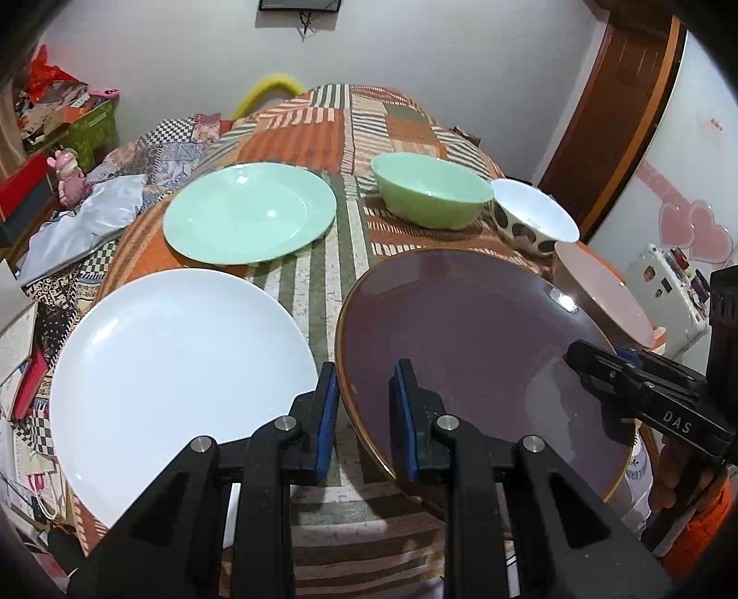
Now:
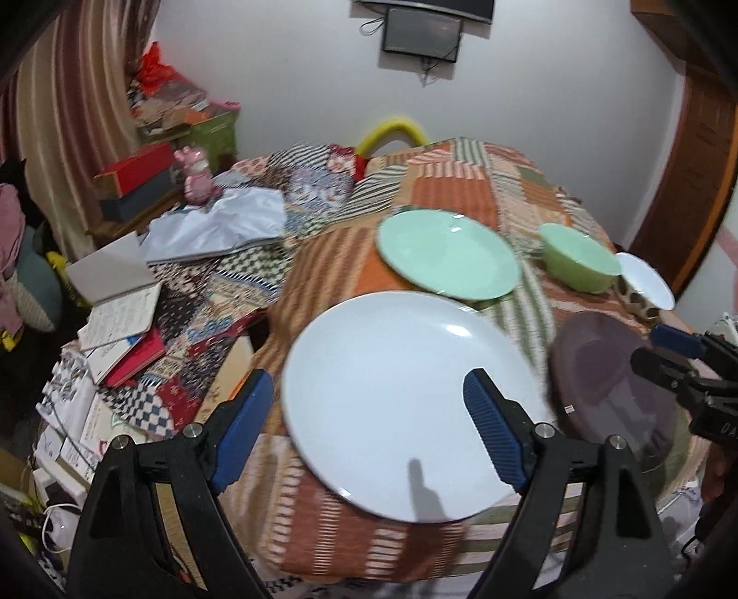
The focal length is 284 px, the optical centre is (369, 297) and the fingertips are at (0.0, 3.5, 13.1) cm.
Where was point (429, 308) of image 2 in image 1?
[186, 286]
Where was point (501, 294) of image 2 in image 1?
[298, 247]
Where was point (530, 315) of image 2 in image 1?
[334, 269]
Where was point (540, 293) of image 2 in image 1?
[362, 238]
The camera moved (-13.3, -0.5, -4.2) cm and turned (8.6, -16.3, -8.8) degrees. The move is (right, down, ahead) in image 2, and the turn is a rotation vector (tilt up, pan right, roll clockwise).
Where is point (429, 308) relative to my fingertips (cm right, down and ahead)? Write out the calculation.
In image 1: (186, 286)
Lens distortion: too large to triangulate
Depth ≈ 25.3 cm
Right of the camera = (x - centre x) × depth / focal length = (429 - 369) × 25.3 / 284 = 5.3 cm
Down from the camera = (y - centre y) × depth / focal length = (308 - 297) × 25.3 / 284 = 1.0 cm
Offset = (right, down, depth) - fingertips = (5.3, 1.0, 25.3) - (0.0, 3.5, 13.1) = (5.3, -2.5, 12.2) cm
Is that point where the fingertips would close? no
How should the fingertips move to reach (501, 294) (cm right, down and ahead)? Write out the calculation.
In image 1: (298, 247)
Lens distortion: too large to triangulate
Depth ≈ 28.3 cm
Right of the camera ≈ 14.2 cm
Down from the camera ≈ -0.4 cm
Offset = (right, down, depth) - fingertips = (14.2, -0.4, 28.3) - (0.0, 3.5, 13.1) = (14.2, -3.9, 15.2) cm
Is that point where the fingertips would close? no
